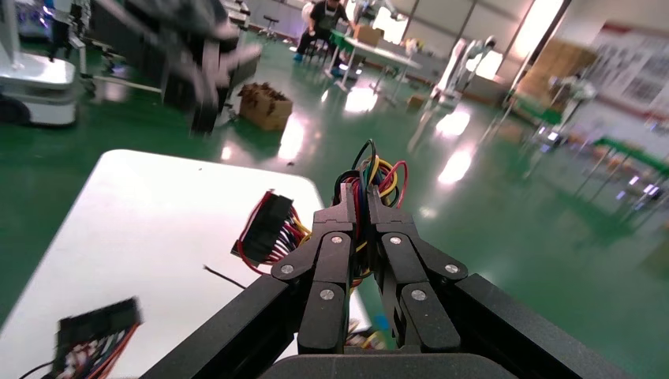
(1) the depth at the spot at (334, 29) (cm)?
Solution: Roughly 598.2 cm from the viewpoint.
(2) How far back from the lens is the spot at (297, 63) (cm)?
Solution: That's 547.4 cm.
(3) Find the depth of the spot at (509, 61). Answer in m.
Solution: 7.550 m or so.
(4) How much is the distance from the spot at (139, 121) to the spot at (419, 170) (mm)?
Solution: 2497 mm
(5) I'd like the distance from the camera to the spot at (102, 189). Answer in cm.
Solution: Estimated at 76.2 cm.
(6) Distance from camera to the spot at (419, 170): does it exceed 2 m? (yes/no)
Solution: yes
